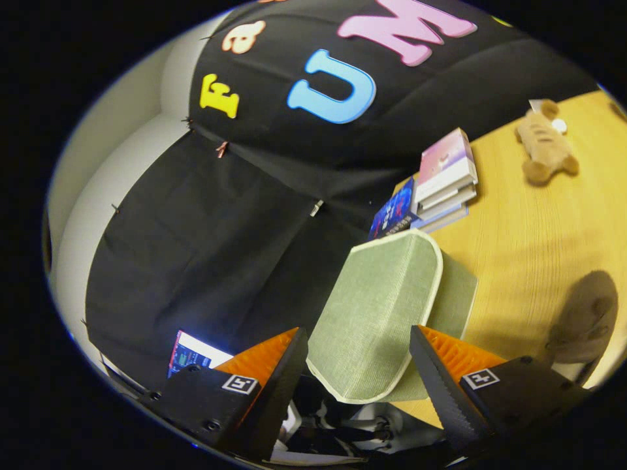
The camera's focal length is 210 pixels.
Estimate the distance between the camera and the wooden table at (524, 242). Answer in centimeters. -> Close to 21.7 cm.
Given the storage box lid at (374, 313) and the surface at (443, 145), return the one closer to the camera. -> It looks like the storage box lid at (374, 313) is nearer.
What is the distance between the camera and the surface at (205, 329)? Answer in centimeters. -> It's 90.2 cm away.
